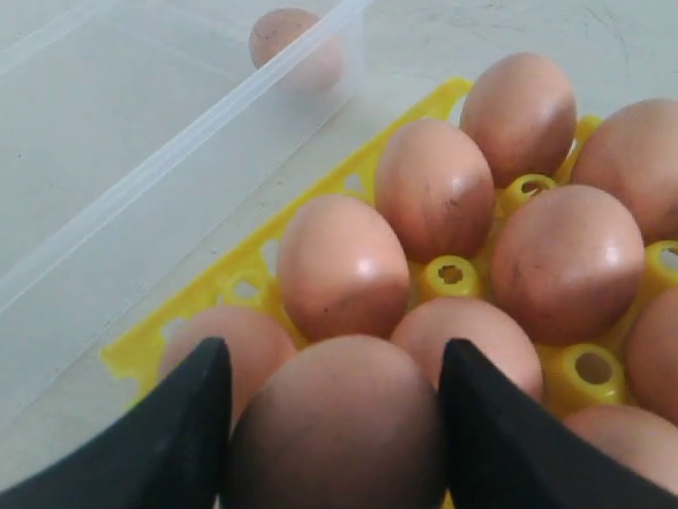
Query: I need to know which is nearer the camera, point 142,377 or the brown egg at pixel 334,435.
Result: The brown egg at pixel 334,435 is nearer the lens.
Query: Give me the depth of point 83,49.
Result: 38.1 centimetres from the camera.
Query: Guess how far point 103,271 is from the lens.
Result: Roughly 23.0 centimetres from the viewpoint.
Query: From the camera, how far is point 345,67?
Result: It's 29.3 centimetres away.
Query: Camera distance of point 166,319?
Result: Looks like 20.7 centimetres.
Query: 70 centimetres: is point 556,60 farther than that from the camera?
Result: Nope.
